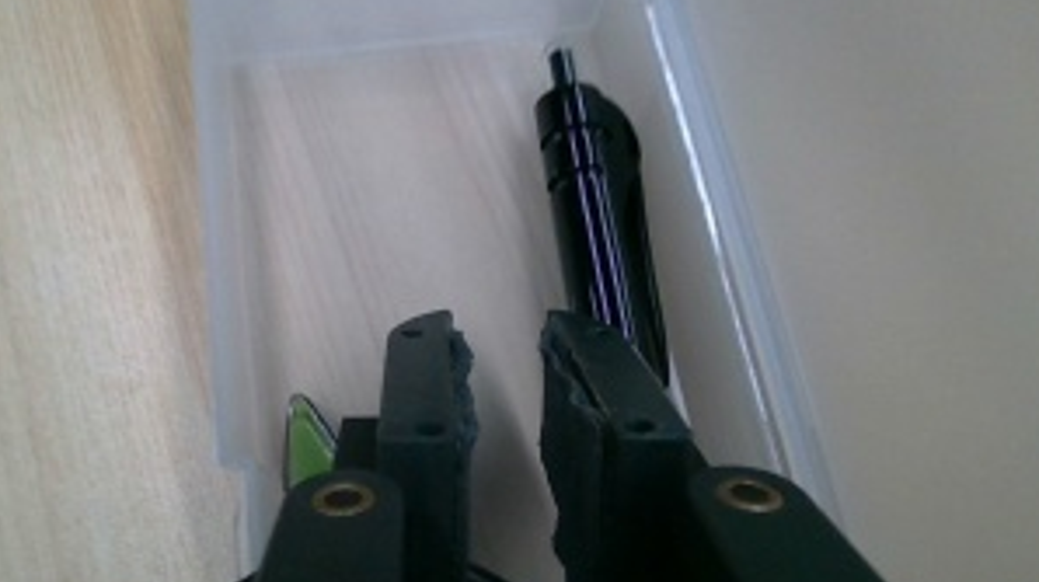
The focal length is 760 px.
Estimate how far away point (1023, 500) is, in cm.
11.8
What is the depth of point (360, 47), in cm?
13.7
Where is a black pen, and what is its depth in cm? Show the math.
Position in the image: (587, 137)
Opposite edges: (557, 225), (643, 210)
Apparent size = sqrt((643 - 557)**2 + (225 - 210)**2) = 87 px
Actual size ~ 1.2 cm
Depth = focal length * actual size / apparent size = 760 * 1.2 / 87 = 10.5 cm
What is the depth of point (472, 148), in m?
0.132
